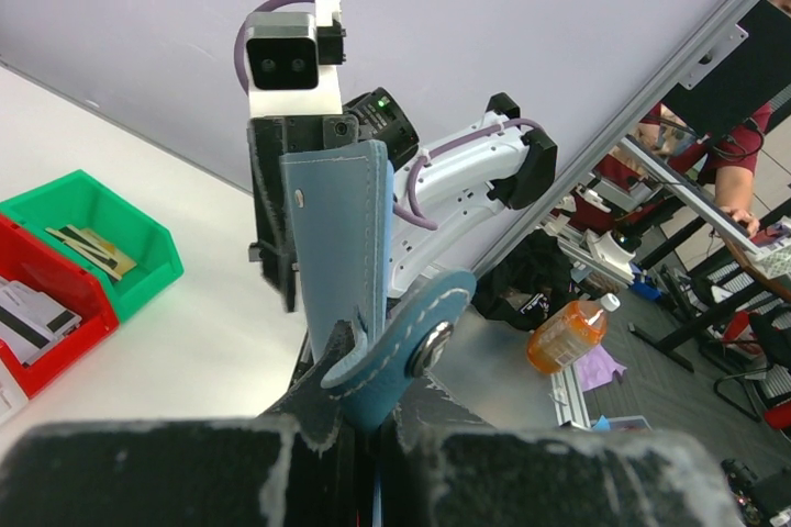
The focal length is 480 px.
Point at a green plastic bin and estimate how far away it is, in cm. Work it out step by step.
Pixel: (73, 202)
Edges: (44, 186), (160, 290)
Size in pixels = sqrt((160 - 44)^2 + (290 - 186)^2) = 156 px
Real size: about 18.3 cm
Distance = focal length * real size / size in pixels = 480 * 18.3 / 156 = 56.3 cm
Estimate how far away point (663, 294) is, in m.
4.16
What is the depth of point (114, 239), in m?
0.65
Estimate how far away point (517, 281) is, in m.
1.00
